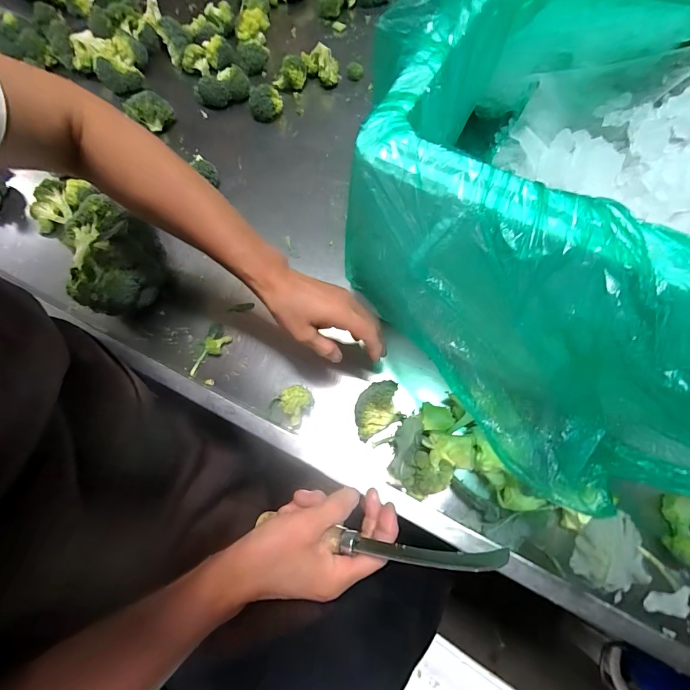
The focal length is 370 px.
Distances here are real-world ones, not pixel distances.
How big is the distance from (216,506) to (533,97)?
588 mm

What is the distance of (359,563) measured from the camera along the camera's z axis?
0.937ft

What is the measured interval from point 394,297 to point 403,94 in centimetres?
17.3

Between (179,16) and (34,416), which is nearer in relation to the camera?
(34,416)

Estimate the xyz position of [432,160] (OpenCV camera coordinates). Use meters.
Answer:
(0.062, -0.129, 0.259)

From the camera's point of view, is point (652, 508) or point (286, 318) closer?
point (286, 318)

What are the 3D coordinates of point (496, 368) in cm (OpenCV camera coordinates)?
(13.4, 2.0, 32.5)

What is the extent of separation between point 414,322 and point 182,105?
0.599 metres

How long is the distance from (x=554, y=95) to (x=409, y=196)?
0.935ft

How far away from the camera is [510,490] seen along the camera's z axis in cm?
40.8

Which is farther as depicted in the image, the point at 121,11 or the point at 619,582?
the point at 121,11

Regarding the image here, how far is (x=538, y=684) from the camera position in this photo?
1.101 m

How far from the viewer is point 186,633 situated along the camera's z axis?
10.07 inches

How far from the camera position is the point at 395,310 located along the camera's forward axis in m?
0.398

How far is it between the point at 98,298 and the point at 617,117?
2.038 feet

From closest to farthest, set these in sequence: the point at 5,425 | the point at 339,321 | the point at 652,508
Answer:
the point at 5,425 < the point at 339,321 < the point at 652,508

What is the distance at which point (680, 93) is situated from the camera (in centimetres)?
36.1

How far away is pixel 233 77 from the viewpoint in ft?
2.042

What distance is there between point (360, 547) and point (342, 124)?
2.144 ft

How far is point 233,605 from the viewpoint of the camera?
0.885 ft

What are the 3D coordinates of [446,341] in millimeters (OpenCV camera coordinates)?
(92, -4, 335)

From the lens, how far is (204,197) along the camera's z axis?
1.111ft

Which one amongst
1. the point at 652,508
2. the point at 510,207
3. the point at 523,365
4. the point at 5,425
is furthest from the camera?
the point at 652,508
